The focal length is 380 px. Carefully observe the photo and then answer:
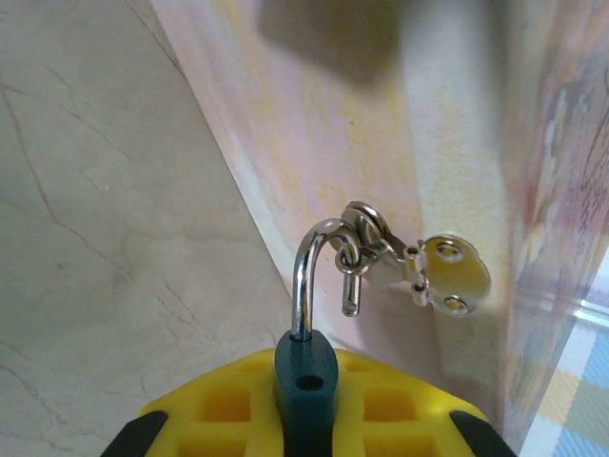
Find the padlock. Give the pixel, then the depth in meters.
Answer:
[306, 373], 0.066 meters

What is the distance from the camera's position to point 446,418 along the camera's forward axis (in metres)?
0.060

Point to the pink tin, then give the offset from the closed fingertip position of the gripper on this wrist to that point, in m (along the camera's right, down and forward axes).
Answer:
(314, 144), offset (0.002, -0.054, -0.011)

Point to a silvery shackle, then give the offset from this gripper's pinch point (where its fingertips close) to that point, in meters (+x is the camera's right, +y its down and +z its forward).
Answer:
(302, 276), offset (-0.001, -0.025, -0.015)

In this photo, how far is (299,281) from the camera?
7.8cm

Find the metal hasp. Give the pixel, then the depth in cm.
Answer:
(444, 274), 7.2 cm

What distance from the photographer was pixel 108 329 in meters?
0.105

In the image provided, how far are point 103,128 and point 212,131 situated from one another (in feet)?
0.102

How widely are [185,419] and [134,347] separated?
0.190 ft

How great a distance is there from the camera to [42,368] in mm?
95

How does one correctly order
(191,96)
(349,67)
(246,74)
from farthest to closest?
(191,96) > (246,74) > (349,67)

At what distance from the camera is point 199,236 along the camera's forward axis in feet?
0.391

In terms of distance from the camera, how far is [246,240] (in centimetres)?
13.3

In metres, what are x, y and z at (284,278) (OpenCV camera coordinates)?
(-0.006, 0.019, 0.148)

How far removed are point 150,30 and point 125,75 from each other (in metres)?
0.013

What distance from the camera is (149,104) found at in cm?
9.9

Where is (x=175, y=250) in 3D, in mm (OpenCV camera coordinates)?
(-38, 6, 114)

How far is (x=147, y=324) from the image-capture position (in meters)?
0.113

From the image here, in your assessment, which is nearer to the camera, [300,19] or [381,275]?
[300,19]

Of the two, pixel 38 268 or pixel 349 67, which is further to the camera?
pixel 38 268

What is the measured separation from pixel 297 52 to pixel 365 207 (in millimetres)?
33
